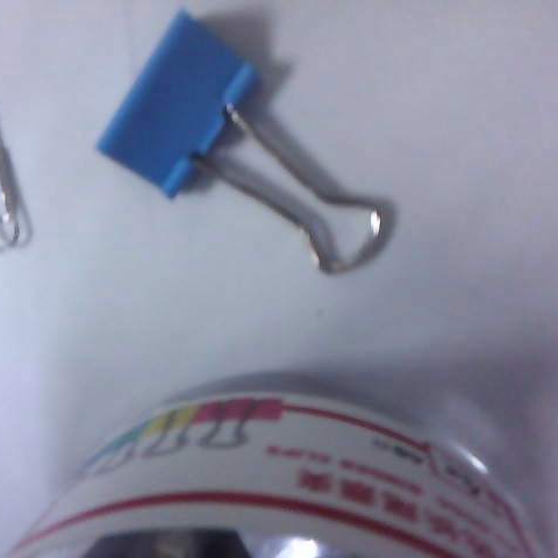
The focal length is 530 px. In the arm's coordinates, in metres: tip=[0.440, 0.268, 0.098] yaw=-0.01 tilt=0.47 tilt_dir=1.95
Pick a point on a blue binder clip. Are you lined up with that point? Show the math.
Blue binder clip: at (187, 92)
Where the gripper would land: (196, 461)
Error right in the picture ≈ 0.001 m
Error up in the picture ≈ 0.067 m
Picture right, in the arm's axes = (cos(yaw), sin(yaw)) = (cos(-0.01), sin(-0.01)) = (1.000, -0.010)
Picture up, in the arm's axes = (-sin(yaw), cos(yaw)) = (0.010, 1.000)
Move = error right · picture right + error up · picture up = 0.001 · (1.000, -0.010) + 0.067 · (0.010, 1.000) = (0.002, 0.067) m
Target = tip + move = (0.440, 0.268) + (0.002, 0.067) = (0.442, 0.335) m
Length of the move = √(0.002² + 0.067²) = 0.067 m
Lined up (within 0.02 m)? 0.067 ≥ 0.02, so no
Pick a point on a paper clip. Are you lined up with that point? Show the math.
Paper clip: at (5, 220)
Where the gripper would land: (196, 461)
Error right in the picture ≈ -0.038 m
Error up in the picture ≈ 0.046 m
Picture right, in the arm's axes = (cos(yaw), sin(yaw)) = (cos(-0.01), sin(-0.01)) = (1.000, -0.010)
Picture up, in the arm's axes = (-sin(yaw), cos(yaw)) = (0.010, 1.000)
Move = error right · picture right + error up · picture up = -0.038 · (1.000, -0.010) + 0.046 · (0.010, 1.000) = (-0.038, 0.046) m
Target = tip + move = (0.440, 0.268) + (-0.038, 0.046) = (0.402, 0.314) m
Length of the move = √((-0.038)² + 0.046²) = 0.060 m
Lined up (within 0.02 m)? 0.060 ≥ 0.02, so no
